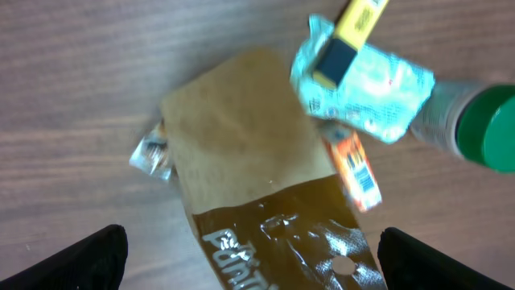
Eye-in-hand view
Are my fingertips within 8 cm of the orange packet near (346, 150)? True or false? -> false
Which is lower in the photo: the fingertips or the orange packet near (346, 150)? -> the fingertips
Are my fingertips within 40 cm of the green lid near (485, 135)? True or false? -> true
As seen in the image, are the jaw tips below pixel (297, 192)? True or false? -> true
